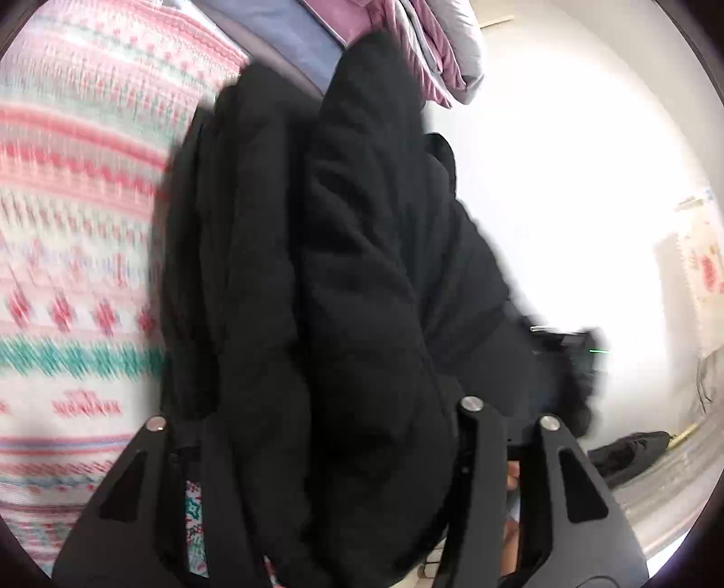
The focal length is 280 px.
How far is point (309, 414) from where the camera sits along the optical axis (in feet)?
0.252

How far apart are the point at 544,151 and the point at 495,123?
1.126 ft

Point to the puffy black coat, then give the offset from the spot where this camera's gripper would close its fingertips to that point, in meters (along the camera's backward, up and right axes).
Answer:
[344,281], offset (0.038, 0.037, -0.002)

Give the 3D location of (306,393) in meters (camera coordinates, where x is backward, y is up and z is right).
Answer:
(-0.080, -0.032, -0.014)

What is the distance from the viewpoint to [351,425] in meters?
0.074

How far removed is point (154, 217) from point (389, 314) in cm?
17.1

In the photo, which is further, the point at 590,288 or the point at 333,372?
the point at 590,288

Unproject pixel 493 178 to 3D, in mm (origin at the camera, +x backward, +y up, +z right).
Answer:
(-1316, 613, 785)

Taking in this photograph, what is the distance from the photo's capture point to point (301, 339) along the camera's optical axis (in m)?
0.089

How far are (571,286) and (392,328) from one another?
59.73 inches

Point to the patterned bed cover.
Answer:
(77,226)

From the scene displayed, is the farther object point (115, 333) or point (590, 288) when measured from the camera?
point (590, 288)

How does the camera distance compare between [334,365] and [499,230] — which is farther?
[499,230]

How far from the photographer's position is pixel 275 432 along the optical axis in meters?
0.071

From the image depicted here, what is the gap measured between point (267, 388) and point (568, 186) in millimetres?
1661

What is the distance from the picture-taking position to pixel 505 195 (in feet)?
4.223

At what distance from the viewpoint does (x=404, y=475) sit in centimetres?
6.3

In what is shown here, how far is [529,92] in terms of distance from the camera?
3.724 feet

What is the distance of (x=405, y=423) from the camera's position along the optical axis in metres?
0.073
